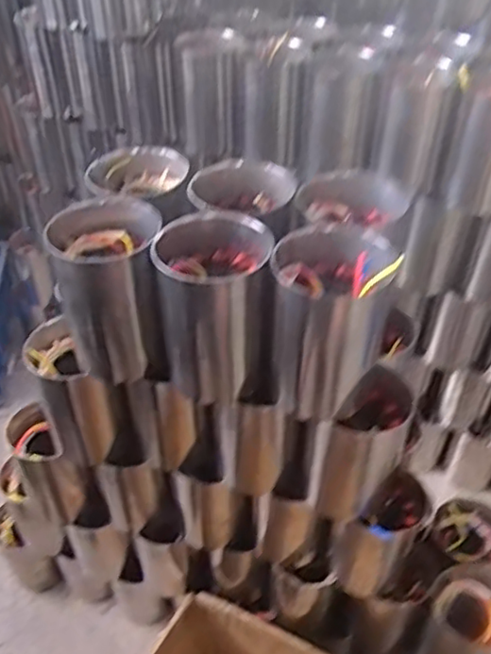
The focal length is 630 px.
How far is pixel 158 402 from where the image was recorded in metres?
0.585

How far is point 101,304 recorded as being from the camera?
51.9 cm

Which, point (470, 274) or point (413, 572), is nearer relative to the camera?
point (413, 572)

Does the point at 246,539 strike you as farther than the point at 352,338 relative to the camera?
Yes

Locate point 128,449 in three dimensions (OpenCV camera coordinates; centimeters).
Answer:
(-12.2, 12.9, 64.2)

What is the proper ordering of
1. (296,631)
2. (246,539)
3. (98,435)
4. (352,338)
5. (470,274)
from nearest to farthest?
(352,338)
(98,435)
(246,539)
(296,631)
(470,274)

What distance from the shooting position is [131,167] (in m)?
0.607

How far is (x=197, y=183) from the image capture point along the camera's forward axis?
57.9 centimetres

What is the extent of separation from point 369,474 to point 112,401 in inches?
9.88

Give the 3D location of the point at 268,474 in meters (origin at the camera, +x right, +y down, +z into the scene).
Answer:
(0.022, 0.147, 0.614)

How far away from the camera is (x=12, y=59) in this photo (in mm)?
1172

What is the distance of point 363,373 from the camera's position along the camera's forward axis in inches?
20.71

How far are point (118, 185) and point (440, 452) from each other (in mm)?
731

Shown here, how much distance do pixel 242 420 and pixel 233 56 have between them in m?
0.482

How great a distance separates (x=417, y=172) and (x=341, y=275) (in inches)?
13.13

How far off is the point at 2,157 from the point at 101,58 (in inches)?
19.92

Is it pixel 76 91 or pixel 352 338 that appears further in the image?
pixel 76 91

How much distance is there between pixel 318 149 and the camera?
83.9 cm

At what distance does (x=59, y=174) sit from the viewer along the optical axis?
1072 millimetres

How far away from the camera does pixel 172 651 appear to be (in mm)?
741

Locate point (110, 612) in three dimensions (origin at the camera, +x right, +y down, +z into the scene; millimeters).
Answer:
(-202, 426, 889)

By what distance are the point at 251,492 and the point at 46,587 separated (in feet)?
1.576

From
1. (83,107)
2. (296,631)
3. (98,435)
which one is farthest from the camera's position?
(83,107)
